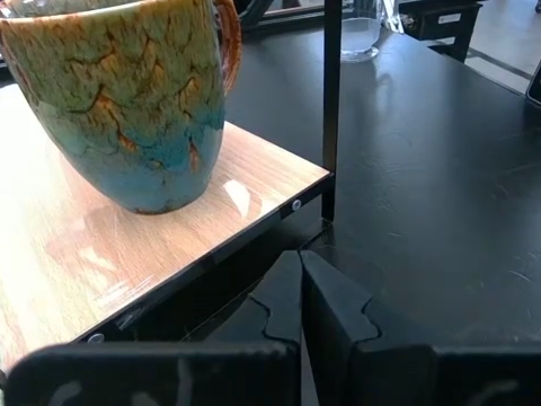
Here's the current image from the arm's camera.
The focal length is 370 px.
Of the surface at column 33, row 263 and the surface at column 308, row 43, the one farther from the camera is the surface at column 308, row 43.
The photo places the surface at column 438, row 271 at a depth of 227 mm.
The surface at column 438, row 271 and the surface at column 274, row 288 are 183 mm apart.
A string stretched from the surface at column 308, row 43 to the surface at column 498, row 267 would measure 483 mm.
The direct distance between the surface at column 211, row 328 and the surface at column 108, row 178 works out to 101 mm.
